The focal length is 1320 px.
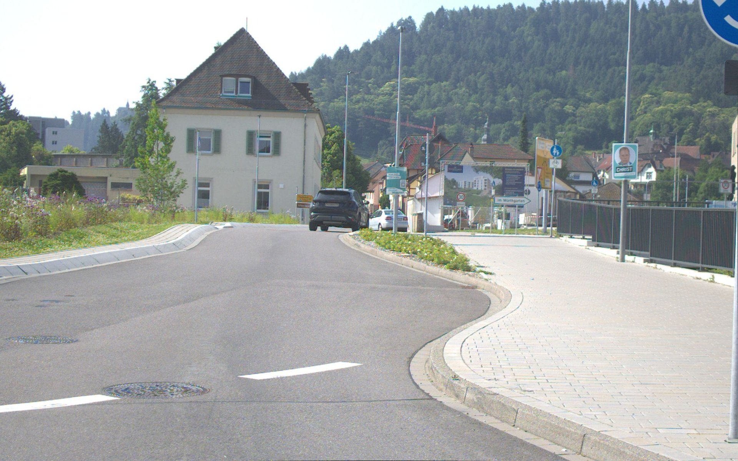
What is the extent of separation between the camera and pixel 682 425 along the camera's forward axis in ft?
26.7

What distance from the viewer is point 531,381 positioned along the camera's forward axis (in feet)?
33.3

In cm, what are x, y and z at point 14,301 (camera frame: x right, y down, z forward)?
(-422, 90, 1580)

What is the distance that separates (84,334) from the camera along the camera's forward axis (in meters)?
13.4

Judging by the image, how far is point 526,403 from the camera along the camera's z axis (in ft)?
29.8

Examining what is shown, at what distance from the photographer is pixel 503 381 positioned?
10.1 m

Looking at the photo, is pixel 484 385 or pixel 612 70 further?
pixel 484 385

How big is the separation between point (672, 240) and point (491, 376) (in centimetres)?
1892

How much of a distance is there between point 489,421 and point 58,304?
839cm

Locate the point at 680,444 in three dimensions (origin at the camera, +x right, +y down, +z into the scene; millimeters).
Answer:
(1799, 1246, 7549)

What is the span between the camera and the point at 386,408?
31.2 ft

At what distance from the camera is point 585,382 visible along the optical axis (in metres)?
10.1

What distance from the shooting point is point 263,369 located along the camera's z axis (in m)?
11.5

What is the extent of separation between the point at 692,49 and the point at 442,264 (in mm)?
18074

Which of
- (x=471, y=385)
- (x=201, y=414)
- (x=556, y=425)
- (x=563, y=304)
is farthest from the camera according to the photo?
(x=563, y=304)

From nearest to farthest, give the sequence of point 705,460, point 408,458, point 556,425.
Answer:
point 705,460 < point 408,458 < point 556,425

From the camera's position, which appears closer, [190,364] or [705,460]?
[705,460]

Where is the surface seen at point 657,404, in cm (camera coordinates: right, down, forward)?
(201, 123, 912)

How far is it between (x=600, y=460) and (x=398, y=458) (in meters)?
1.18

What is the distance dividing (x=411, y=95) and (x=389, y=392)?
3006cm

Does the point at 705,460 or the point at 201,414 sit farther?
the point at 201,414

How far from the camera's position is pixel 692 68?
25.2ft

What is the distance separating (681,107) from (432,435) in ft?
8.45
